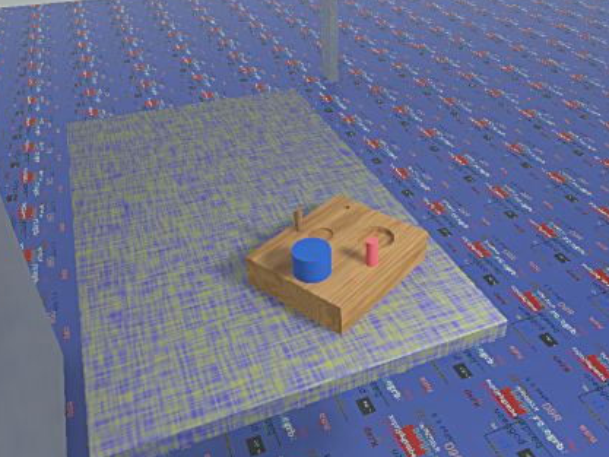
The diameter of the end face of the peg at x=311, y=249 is 5 cm.
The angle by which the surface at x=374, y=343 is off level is 0°.
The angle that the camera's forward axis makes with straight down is 55°.
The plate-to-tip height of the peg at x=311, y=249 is 4 cm.
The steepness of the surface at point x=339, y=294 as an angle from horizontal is 0°.
